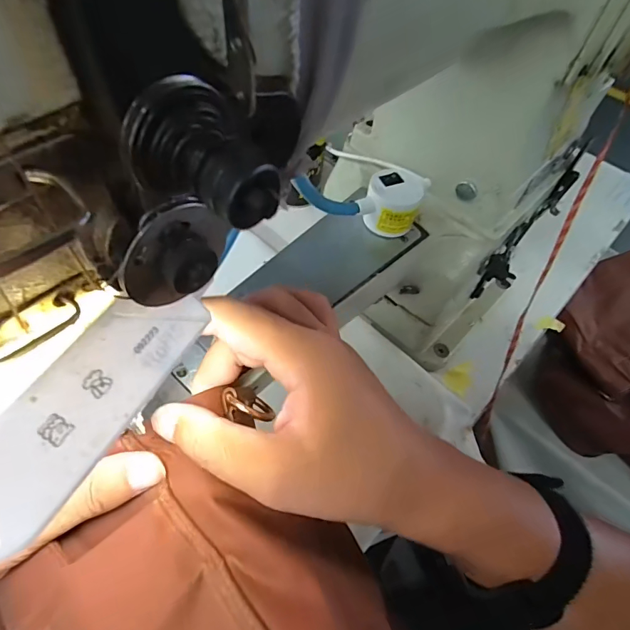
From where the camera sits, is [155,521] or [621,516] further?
[621,516]

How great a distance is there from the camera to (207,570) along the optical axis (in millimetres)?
171

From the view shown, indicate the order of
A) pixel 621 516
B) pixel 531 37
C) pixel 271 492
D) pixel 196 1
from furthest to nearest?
pixel 621 516 → pixel 531 37 → pixel 271 492 → pixel 196 1

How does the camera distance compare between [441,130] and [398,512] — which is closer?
[398,512]

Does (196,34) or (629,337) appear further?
(629,337)

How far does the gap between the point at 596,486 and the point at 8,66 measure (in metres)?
0.73

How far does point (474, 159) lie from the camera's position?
0.28m

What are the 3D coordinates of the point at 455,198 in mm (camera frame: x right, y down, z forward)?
(101, -83, 307)

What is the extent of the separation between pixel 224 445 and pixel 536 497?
168 mm

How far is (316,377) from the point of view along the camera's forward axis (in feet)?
0.59

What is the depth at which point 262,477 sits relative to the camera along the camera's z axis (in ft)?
0.56

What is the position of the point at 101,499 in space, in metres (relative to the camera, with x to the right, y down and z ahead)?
(-0.092, 0.080, 0.186)

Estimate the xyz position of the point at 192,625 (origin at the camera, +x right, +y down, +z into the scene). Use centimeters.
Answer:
(-4.5, 11.3, 15.7)

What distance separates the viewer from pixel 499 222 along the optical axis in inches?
12.02

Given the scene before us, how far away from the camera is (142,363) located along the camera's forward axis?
11.1 cm

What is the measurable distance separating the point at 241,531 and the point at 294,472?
3.4 centimetres

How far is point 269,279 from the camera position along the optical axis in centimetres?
27.8

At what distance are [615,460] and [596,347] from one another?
156 mm

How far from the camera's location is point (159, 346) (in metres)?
0.12

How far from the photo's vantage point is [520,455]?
63.4 centimetres

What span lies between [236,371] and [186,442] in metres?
0.04

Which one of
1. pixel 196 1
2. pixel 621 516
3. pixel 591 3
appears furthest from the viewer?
pixel 621 516

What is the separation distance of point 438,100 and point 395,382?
0.748 ft
